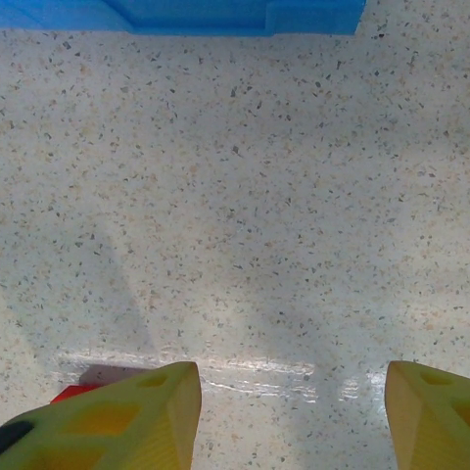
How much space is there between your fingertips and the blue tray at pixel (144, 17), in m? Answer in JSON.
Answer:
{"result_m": 0.176}
